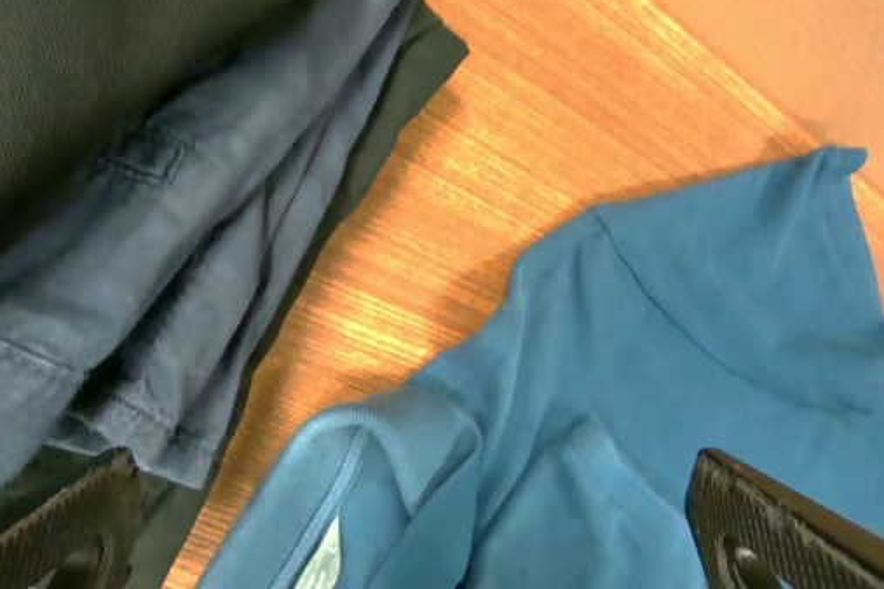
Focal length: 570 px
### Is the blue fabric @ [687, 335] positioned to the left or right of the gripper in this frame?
Hmm, right.

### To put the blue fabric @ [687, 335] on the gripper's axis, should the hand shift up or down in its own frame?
It's down.

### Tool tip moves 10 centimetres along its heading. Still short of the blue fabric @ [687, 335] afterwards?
Yep

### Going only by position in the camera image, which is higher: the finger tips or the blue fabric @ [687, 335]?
The blue fabric @ [687, 335] is higher in the camera image.

